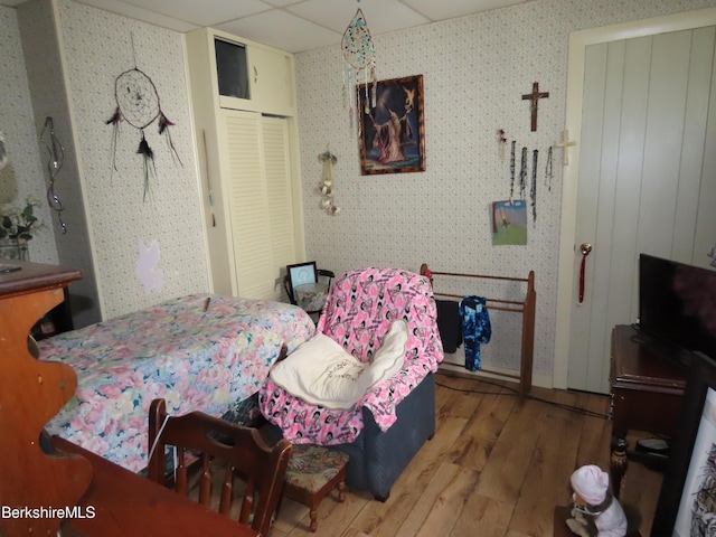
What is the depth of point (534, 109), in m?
2.891
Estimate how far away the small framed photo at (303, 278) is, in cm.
380.1
